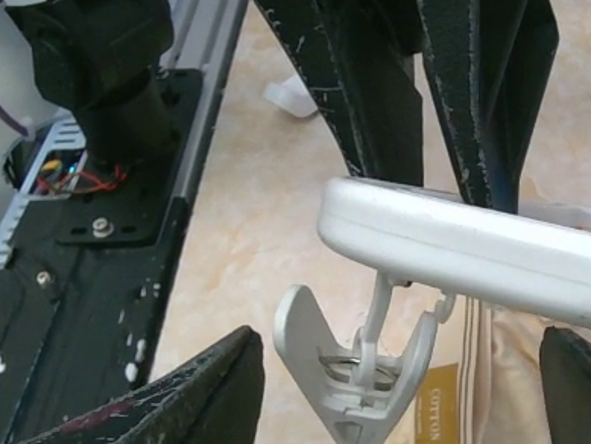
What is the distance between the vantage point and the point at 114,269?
47.3 centimetres

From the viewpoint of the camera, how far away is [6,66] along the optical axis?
25.85 inches

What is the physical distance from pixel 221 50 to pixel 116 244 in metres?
0.237

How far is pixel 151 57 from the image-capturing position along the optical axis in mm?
471

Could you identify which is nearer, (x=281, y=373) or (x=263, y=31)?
(x=281, y=373)

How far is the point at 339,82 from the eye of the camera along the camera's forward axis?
6.27 inches

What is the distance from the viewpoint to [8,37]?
2.256 feet

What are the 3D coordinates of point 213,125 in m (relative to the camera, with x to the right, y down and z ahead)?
(-0.065, -0.079, 0.573)

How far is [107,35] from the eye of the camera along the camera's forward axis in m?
0.442

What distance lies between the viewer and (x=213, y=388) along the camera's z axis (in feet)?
0.375

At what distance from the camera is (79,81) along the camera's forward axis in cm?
45.3

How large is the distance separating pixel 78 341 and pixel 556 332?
1.186 ft

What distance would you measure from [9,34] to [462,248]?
68.7 cm

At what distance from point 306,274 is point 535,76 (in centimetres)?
28.5

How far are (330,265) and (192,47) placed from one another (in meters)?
0.300

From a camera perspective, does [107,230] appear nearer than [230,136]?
Yes

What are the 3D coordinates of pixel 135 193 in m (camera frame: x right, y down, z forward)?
(-0.113, -0.020, 0.512)

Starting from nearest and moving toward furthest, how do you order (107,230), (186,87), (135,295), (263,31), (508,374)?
(508,374) < (135,295) < (107,230) < (186,87) < (263,31)

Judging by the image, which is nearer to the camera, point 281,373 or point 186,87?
point 281,373

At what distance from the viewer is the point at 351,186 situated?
4.10 inches

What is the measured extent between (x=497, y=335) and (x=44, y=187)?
0.355 m

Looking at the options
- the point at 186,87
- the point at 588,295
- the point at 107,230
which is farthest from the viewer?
the point at 186,87

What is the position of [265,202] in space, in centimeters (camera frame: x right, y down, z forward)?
(-2.0, -1.3, 49.6)
